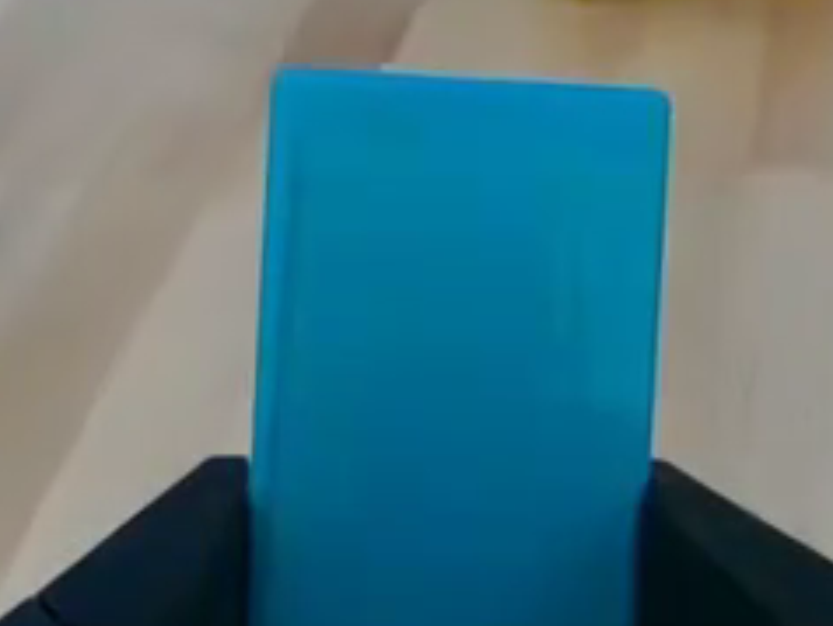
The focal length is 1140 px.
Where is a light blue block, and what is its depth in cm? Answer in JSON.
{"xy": [463, 190], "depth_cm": 9.5}
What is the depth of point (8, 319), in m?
0.399
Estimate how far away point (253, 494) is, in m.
0.096
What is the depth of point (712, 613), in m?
0.082
